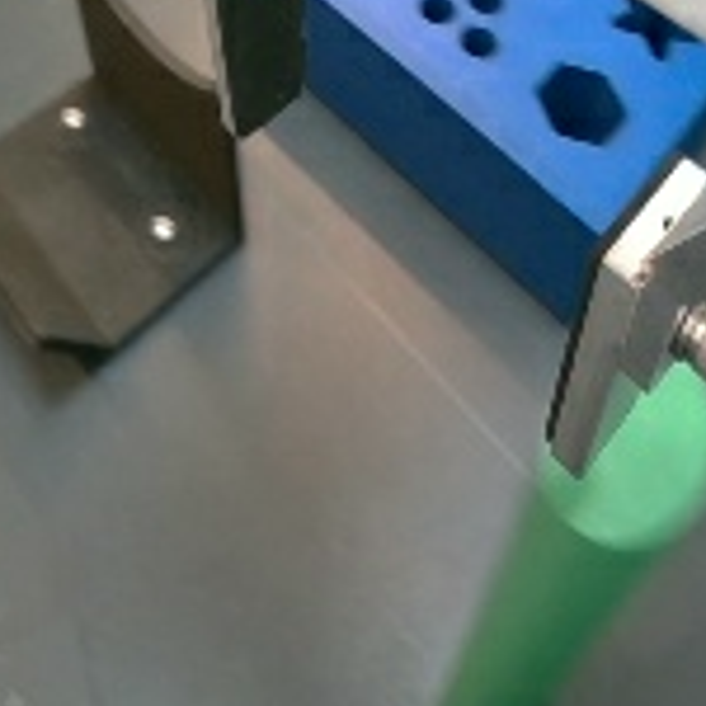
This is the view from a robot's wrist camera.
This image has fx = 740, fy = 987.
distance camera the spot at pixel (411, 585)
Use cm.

roughly 29.0 centimetres

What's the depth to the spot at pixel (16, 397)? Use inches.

roughly 12.6 inches

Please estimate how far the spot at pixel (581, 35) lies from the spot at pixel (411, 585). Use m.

roughly 0.222 metres

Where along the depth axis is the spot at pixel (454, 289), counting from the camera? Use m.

roughly 0.356 metres

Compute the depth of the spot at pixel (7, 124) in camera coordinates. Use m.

roughly 0.390 metres

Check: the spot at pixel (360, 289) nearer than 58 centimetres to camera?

yes

